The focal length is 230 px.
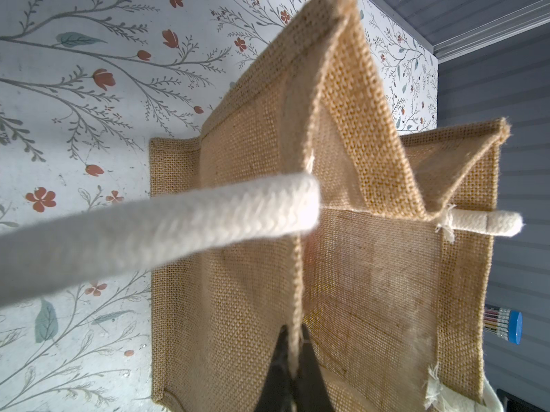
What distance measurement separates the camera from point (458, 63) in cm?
60.8

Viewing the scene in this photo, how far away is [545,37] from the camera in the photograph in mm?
476

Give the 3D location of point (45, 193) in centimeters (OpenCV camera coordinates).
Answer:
(-18.1, -0.9, 19.6)

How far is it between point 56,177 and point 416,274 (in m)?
0.300

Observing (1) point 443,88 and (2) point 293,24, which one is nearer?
(2) point 293,24

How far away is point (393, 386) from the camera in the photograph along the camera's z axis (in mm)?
186

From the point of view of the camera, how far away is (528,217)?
0.518 metres

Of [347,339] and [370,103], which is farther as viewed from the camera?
[347,339]

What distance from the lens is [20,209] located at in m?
0.189

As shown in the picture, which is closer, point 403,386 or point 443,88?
point 403,386

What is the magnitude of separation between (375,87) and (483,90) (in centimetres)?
76.3

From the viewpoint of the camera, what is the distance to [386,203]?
0.315ft

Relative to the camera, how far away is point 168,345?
24.2cm

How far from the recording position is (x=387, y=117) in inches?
2.93

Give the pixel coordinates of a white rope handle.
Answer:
(176, 221)

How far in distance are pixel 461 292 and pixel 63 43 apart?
35.9 centimetres

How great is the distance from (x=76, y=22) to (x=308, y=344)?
0.925ft

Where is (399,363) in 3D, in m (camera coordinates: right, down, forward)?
(0.104, 0.123, 0.185)
